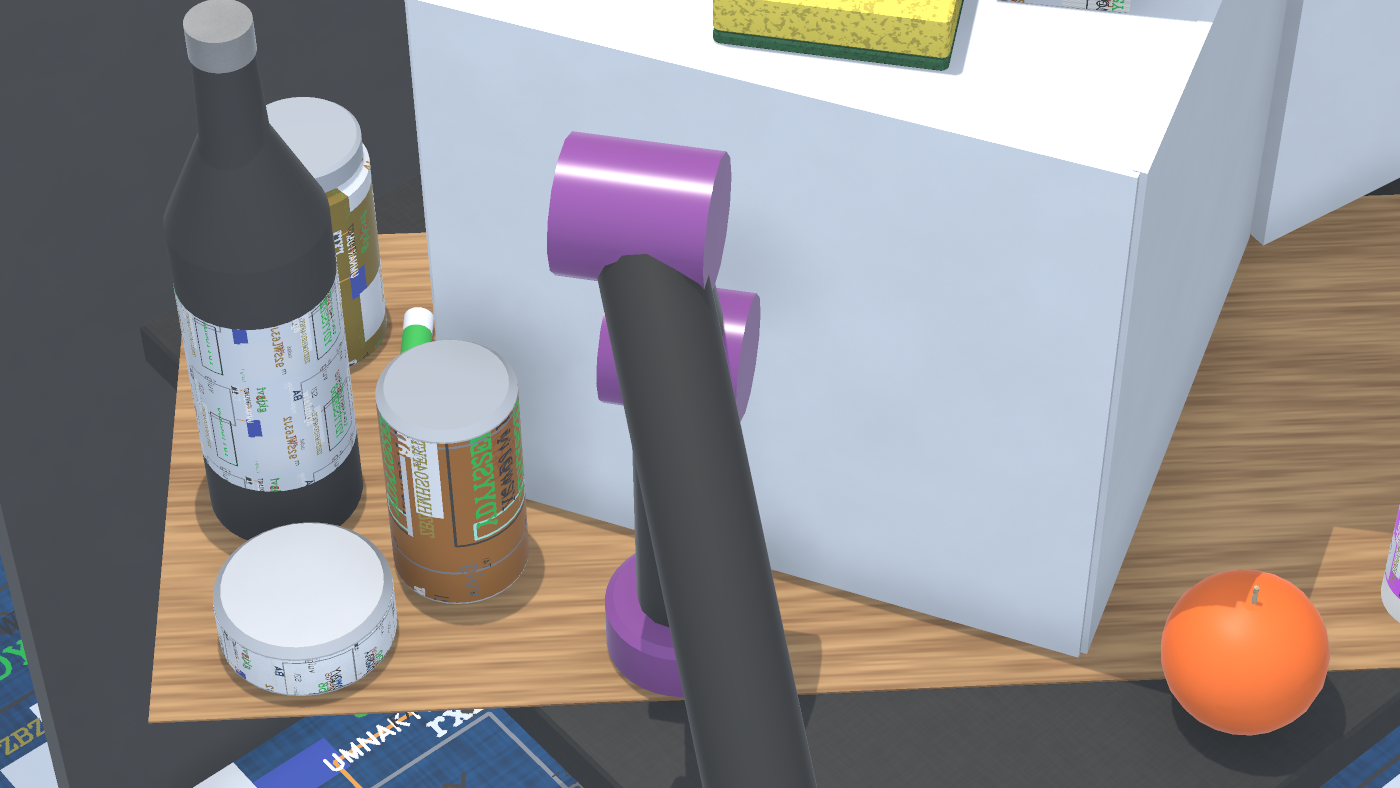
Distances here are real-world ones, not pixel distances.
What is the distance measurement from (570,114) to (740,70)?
0.089 m

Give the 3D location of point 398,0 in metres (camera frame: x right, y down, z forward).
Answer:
(-0.189, -0.246, 2.014)

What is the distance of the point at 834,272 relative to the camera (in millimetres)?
1411

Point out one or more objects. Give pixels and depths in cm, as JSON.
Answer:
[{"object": "bottle", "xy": [258, 299], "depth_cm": 146.0}]

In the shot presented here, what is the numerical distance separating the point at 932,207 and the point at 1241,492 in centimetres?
32.1

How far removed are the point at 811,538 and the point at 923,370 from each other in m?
0.143

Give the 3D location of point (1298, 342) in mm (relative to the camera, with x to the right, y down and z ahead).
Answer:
(311, -27, 1675)

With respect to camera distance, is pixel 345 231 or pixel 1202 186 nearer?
pixel 1202 186

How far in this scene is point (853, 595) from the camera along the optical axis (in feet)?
5.109

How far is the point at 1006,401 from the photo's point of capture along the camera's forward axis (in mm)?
1427

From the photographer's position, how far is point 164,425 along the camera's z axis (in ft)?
6.872

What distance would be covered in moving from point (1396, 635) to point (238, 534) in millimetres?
564

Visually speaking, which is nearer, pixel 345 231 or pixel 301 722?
pixel 345 231

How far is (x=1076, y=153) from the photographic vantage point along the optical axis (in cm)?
131.9

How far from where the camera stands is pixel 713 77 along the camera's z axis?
1357 mm

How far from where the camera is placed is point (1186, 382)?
1628mm

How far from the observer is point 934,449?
57.71 inches

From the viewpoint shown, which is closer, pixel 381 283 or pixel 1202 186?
pixel 1202 186
